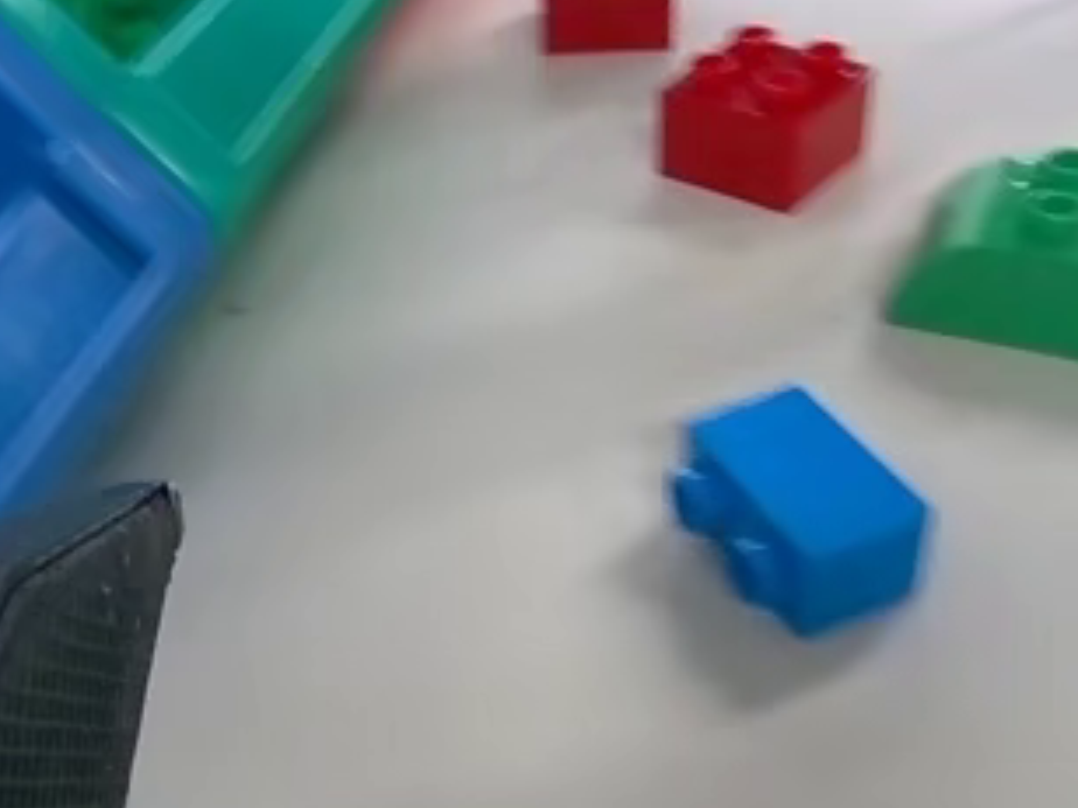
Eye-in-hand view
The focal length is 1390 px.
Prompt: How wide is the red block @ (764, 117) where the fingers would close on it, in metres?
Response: 0.040 m

